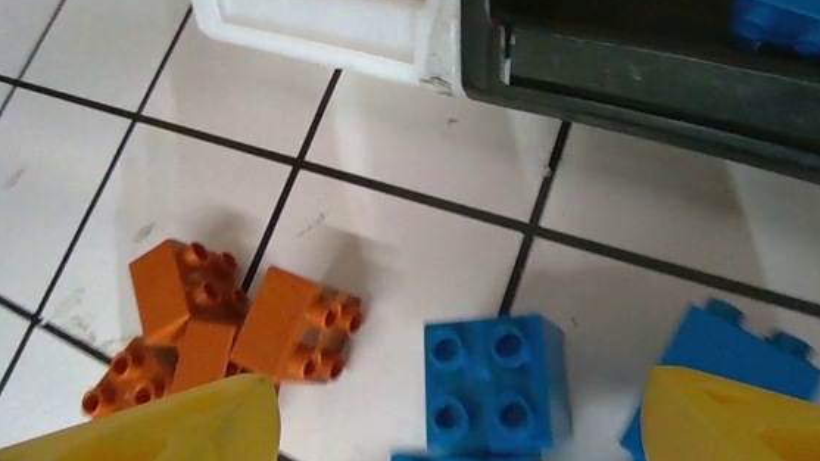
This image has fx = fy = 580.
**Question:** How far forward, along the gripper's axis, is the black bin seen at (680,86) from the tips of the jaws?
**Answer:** 8 centimeters along the approach axis.

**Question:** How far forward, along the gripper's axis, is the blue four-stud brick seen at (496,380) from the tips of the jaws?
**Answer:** 4 centimeters along the approach axis.

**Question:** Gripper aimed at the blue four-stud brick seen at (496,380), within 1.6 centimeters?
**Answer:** no

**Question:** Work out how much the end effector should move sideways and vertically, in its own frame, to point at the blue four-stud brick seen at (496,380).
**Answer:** Move the gripper 1 centimeter right and 3 centimeters down.

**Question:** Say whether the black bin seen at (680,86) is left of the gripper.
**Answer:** no

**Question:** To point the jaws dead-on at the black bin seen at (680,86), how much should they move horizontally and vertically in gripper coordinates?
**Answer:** The sideways and vertical offset from the gripper's axis to the black bin seen at (680,86) is 6 centimeters right and 3 centimeters up.

